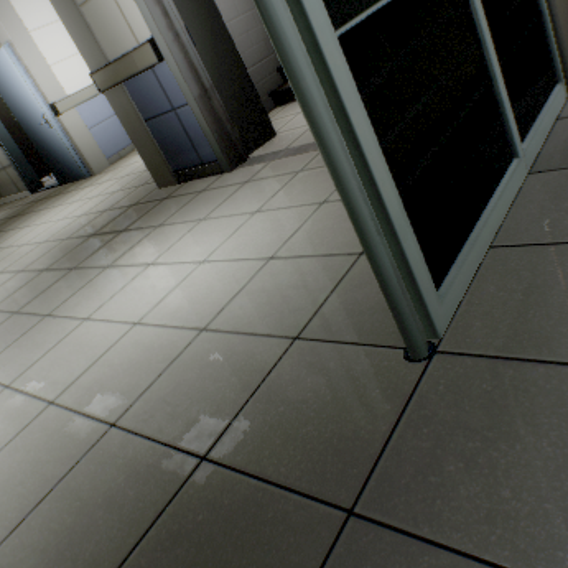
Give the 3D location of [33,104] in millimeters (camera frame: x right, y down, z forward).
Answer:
(-3507, -2525, 7027)

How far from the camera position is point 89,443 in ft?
5.99

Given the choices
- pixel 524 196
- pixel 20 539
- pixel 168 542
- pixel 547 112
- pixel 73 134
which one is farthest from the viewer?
pixel 73 134

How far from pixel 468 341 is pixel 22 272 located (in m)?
4.03

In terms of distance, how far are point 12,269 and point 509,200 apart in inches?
169

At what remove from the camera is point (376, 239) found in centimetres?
128

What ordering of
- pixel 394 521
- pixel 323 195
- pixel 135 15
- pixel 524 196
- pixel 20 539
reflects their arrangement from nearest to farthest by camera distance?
pixel 394 521, pixel 20 539, pixel 524 196, pixel 323 195, pixel 135 15

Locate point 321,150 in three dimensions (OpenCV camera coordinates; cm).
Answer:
(8, -31, 118)

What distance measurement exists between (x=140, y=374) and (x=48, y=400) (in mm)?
478

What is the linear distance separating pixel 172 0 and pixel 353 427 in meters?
3.50

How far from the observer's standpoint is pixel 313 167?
3.31m

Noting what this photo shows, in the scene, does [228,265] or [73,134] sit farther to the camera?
[73,134]

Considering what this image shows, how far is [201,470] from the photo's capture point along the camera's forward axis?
4.87ft

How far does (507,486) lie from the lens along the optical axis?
1082 mm

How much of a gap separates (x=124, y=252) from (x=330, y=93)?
2.68 metres

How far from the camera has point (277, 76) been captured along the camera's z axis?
5.69 m

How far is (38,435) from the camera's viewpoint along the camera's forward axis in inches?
79.6

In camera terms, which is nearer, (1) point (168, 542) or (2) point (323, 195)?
(1) point (168, 542)

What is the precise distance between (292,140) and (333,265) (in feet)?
7.47

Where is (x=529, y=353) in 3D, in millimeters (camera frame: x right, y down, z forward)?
(594, 161, 1330)

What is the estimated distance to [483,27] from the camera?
178cm

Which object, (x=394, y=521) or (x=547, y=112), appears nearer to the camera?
(x=394, y=521)

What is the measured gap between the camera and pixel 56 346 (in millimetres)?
2682
